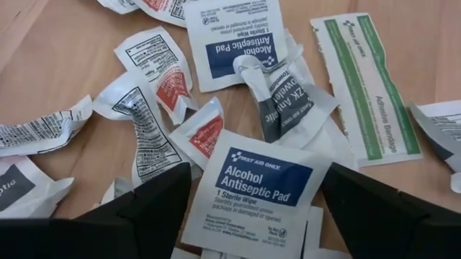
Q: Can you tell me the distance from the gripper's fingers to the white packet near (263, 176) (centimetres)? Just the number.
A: 1.0
